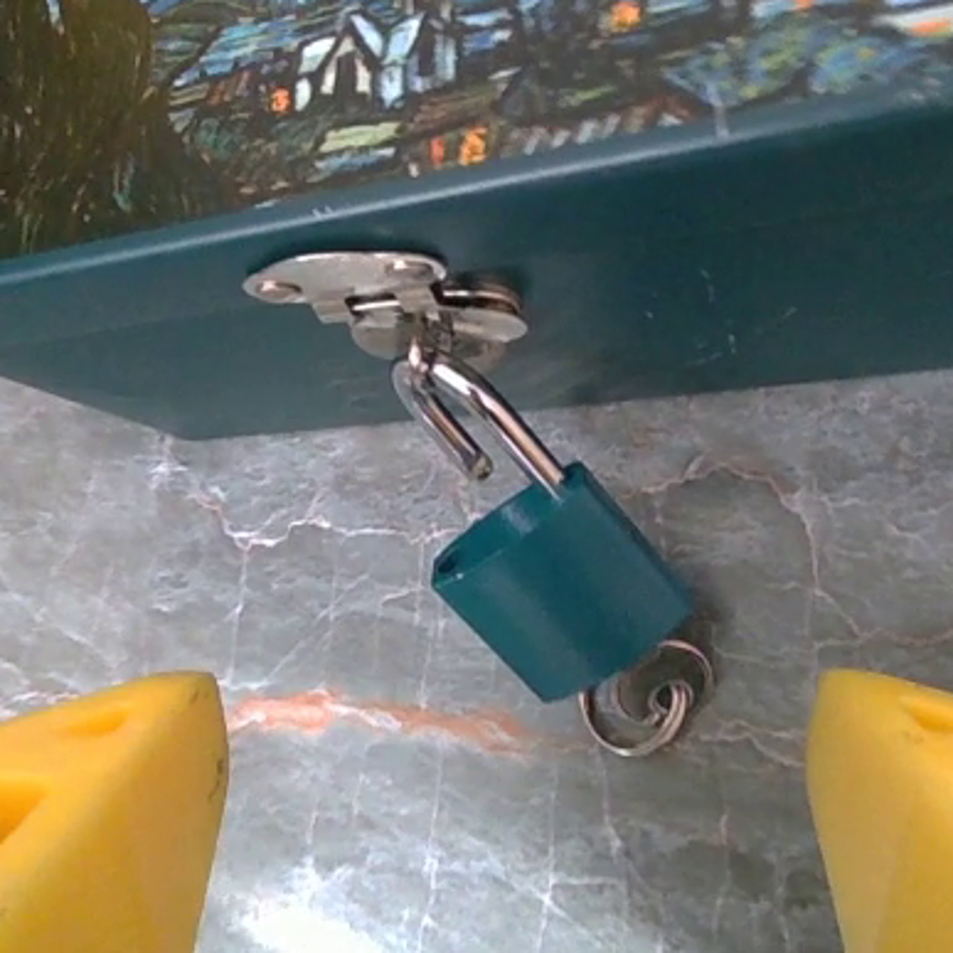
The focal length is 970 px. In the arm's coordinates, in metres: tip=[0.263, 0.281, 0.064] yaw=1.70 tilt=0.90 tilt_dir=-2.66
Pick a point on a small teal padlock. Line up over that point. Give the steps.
Small teal padlock: pixel (555, 577)
Spot straight below the gripper: (653, 718)
Gap right in the image ~ -0.003 m
Gap up in the image ~ 0.016 m
Image right, in the arm's axes = (cos(yaw), sin(yaw)) = (cos(1.70), sin(1.70)) = (-0.129, 0.992)
Image up, in the arm's axes = (-sin(yaw), cos(yaw)) = (-0.992, -0.129)
Move = gap right * image right + gap up * image up = -0.003 * (-0.129, 0.992) + 0.016 * (-0.992, -0.129) = (-0.015, -0.005) m
New position = tip + move = (0.263, 0.281) + (-0.015, -0.005) = (0.248, 0.276) m
Distance to move = sqrt((-0.015)**2 + (-0.005)**2) = 0.016 m
Lined up to begin with (within 0.02 m)? 0.016 < 0.02, so yes
